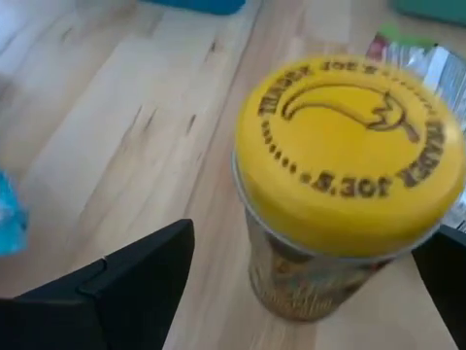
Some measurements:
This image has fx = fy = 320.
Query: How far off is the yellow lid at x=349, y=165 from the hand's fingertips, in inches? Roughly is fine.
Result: approximately 2 inches
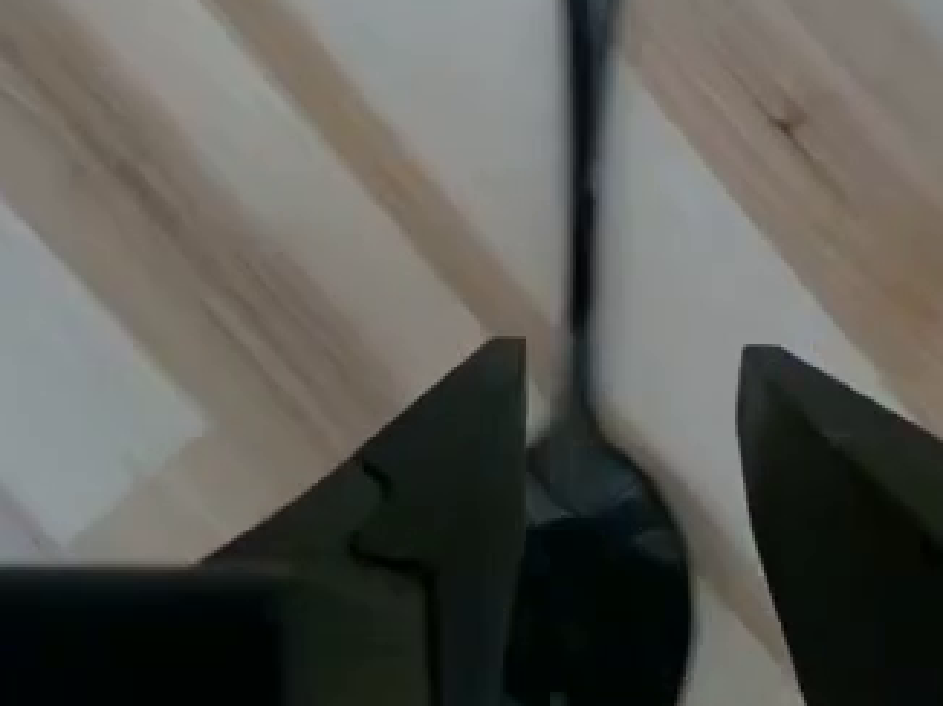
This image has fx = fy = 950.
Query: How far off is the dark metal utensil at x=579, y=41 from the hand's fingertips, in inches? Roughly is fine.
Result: approximately 2 inches
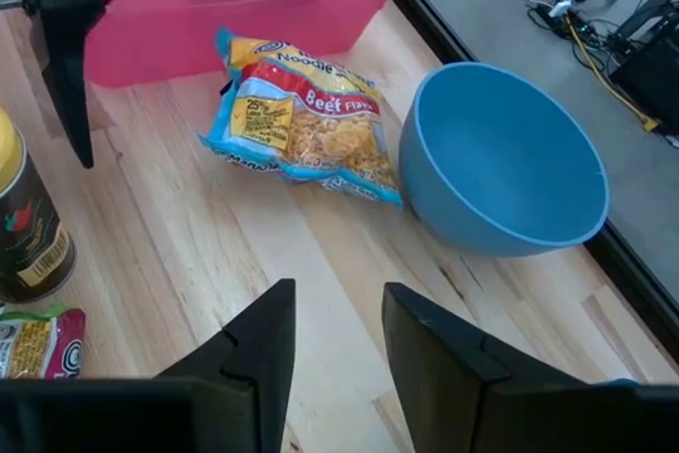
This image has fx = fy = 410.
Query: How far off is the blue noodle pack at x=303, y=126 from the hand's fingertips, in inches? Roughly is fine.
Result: approximately 7 inches
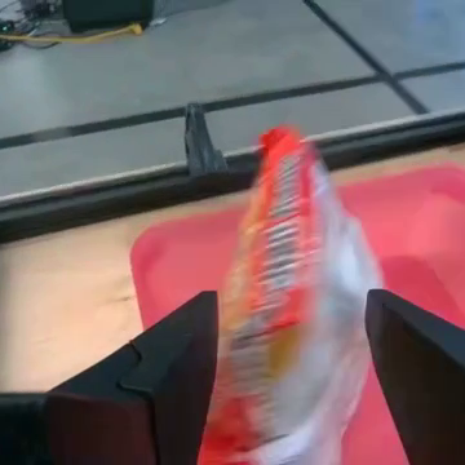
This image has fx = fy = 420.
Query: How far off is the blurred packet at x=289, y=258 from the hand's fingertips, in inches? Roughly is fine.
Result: approximately 1 inch
